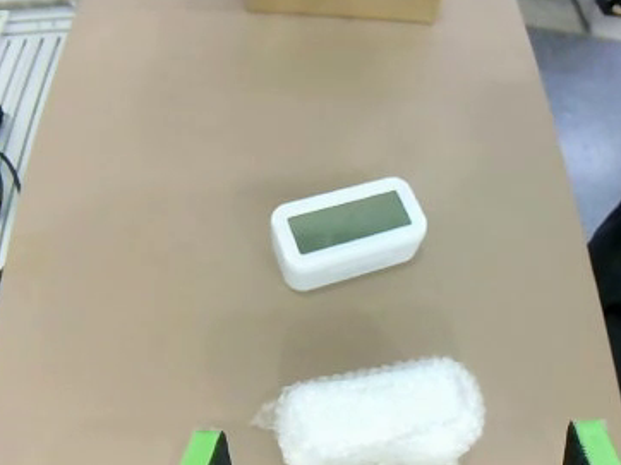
Any idea how far the bare white clock at pixel (349,229) is from the surface at (131,83)? I need it in cm. Format: JSON Answer: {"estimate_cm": 33}
Let me know the depth of the surface at (198,201). I need it in cm. Format: JSON Answer: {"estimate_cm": 62}
Looking at this photo, what's the depth of the bare white clock at pixel (349,229)? I need it in cm. Format: JSON Answer: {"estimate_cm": 56}
Looking at this photo, what's the depth of the surface at (371,45)? I need it in cm. Format: JSON Answer: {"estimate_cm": 74}
Depth-wise, which is further back, the surface at (259,177) or the surface at (256,368)? Format: JSON Answer: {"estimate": "surface at (259,177)"}
